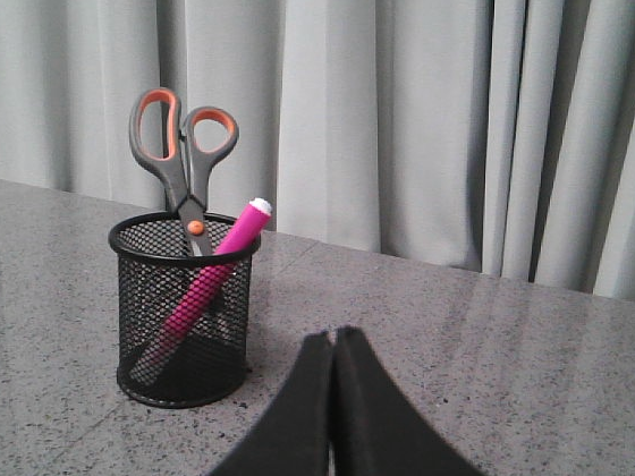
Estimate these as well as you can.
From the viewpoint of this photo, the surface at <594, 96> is 51.9 centimetres away.
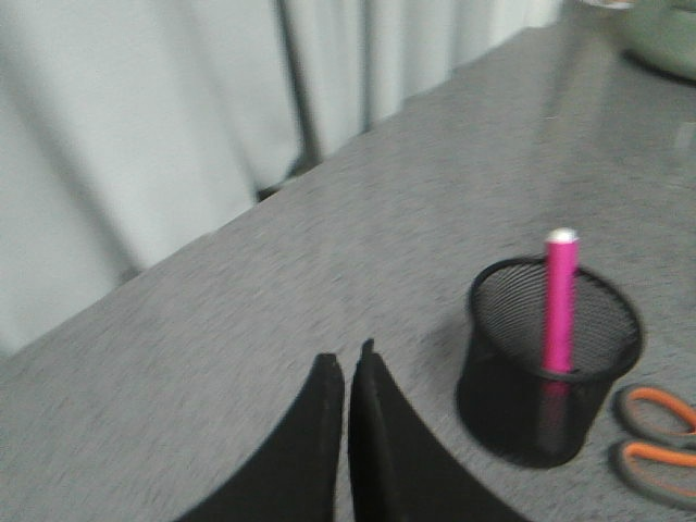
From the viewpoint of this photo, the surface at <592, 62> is 75.8 centimetres away.
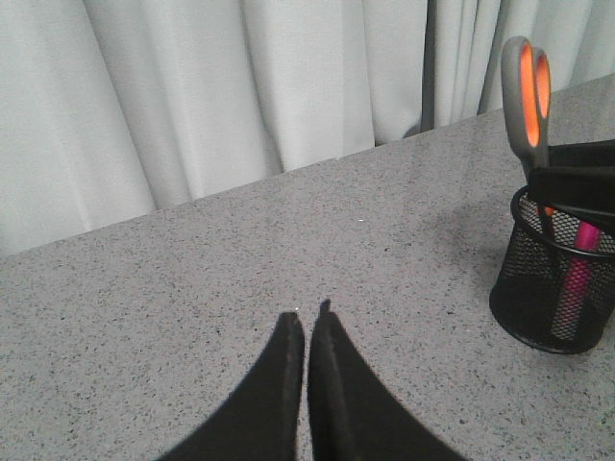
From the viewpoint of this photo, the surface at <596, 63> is 77.0 centimetres away.
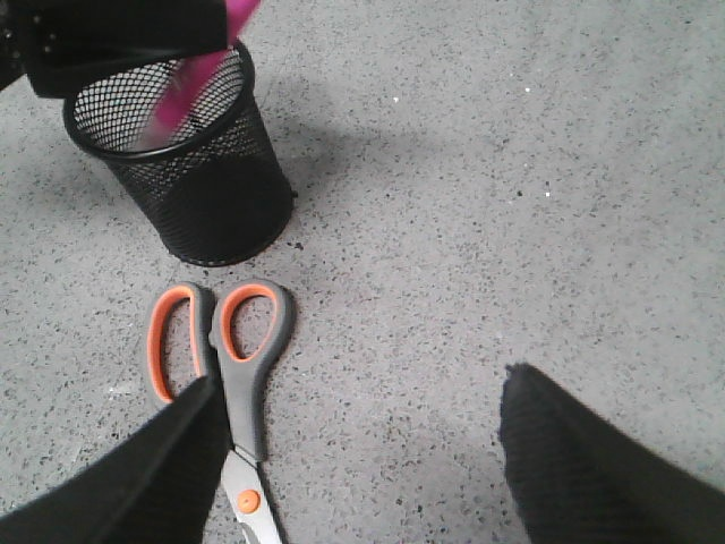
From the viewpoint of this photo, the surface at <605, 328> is 26.8 centimetres away.
